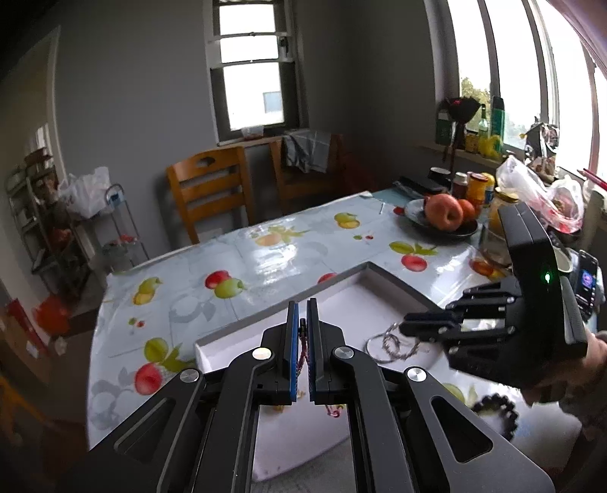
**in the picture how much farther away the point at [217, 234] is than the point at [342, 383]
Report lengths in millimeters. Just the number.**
1208

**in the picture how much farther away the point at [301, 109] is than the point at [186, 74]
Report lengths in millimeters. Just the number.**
409

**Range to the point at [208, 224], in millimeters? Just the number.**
1215

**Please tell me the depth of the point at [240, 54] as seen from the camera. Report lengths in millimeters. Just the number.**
959

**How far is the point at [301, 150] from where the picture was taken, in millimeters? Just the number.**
1108

